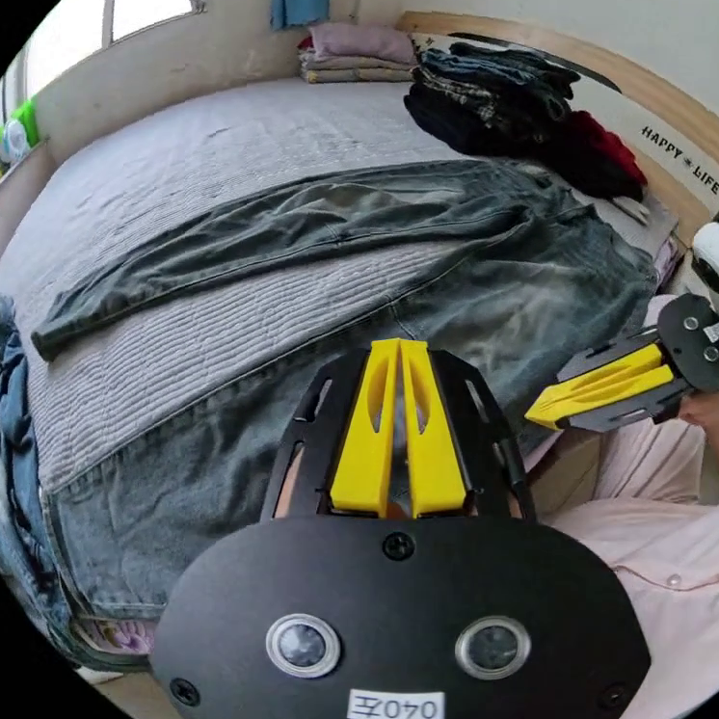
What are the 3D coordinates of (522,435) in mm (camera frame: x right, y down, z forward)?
(166, 83, 244)

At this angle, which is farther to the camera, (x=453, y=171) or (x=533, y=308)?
(x=453, y=171)

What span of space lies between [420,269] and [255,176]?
17.13 inches

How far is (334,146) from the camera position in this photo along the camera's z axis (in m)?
0.56

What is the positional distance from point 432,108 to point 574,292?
0.73 metres

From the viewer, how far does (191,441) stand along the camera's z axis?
235 mm

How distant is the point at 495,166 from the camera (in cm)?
50.7

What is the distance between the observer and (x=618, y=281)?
0.34m

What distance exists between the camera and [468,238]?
37.1cm

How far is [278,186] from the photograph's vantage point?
1.405 ft

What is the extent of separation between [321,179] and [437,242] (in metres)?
0.27

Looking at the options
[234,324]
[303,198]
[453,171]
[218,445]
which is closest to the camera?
[218,445]

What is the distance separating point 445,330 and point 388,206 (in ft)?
0.79

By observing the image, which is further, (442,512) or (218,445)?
(218,445)

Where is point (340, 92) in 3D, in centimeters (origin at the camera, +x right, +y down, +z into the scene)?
(-15.8, -128.1, 92.4)

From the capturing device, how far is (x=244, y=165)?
1.692ft

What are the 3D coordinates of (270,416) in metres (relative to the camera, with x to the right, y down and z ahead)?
(-0.085, 0.055, 0.253)

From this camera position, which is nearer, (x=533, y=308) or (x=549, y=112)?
(x=533, y=308)

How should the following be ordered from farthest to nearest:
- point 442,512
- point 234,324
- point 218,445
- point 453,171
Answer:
point 453,171
point 234,324
point 218,445
point 442,512

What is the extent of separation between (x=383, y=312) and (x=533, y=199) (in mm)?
460

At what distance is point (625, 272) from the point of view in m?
0.35

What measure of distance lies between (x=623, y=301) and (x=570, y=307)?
5.33 inches

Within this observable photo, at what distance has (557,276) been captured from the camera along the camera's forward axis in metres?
0.35
